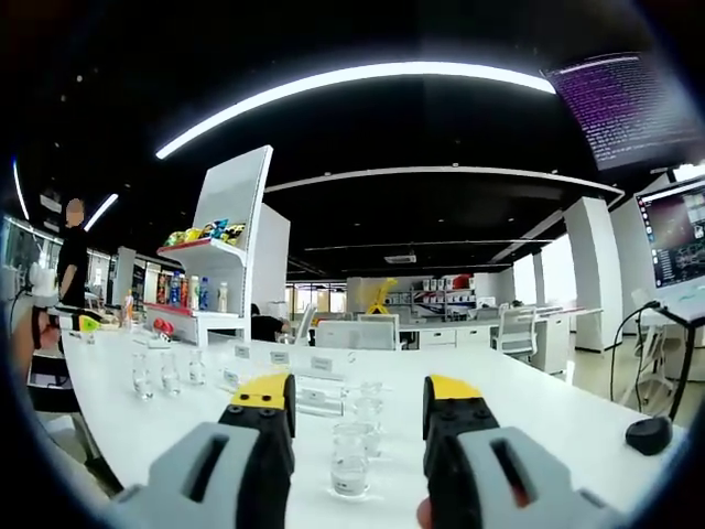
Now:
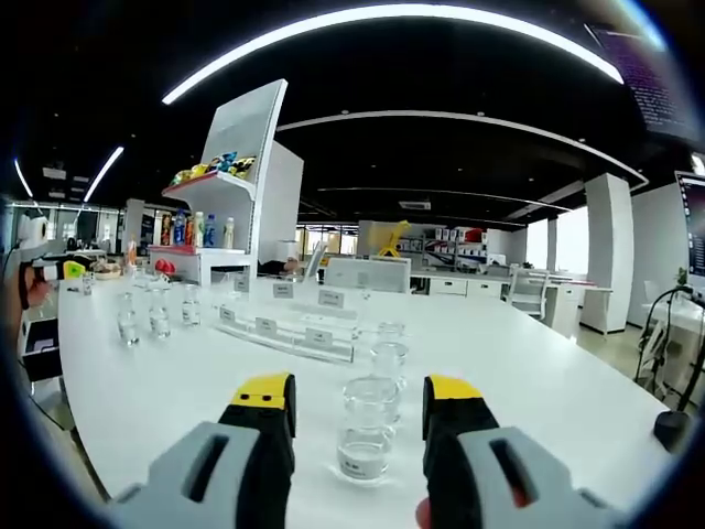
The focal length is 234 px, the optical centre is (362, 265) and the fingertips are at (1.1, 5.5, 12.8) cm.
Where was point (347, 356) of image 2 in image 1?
[338, 410]
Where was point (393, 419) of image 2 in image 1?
[375, 454]
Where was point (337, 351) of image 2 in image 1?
[329, 406]
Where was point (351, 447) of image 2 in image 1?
[341, 471]
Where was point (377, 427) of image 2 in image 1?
[361, 456]
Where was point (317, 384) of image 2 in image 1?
[313, 432]
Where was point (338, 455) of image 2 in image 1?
[331, 478]
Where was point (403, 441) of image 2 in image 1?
[381, 469]
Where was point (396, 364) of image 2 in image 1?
[373, 413]
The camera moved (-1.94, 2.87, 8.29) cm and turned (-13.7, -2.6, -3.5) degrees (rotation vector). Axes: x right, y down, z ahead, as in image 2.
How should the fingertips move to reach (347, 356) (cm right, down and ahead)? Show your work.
Match in image 1: (338, 410)
Lens distortion: too large to triangulate
Depth ≈ 37.3 cm
Right of the camera ≈ -2.5 cm
Down from the camera ≈ 15.4 cm
Offset = (right, down, depth) - fingertips = (-2.5, 15.4, 37.3) - (1.1, 5.5, 12.8) = (-3.6, 9.9, 24.5) cm
Between the fingers? no
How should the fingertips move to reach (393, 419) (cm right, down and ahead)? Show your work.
Match in image 1: (375, 454)
Lens distortion: too large to triangulate
Depth ≈ 21.2 cm
Right of the camera ≈ 3.5 cm
Down from the camera ≈ 16.8 cm
Offset = (right, down, depth) - fingertips = (3.5, 16.8, 21.2) - (1.1, 5.5, 12.8) = (2.4, 11.3, 8.4) cm
Between the fingers? no
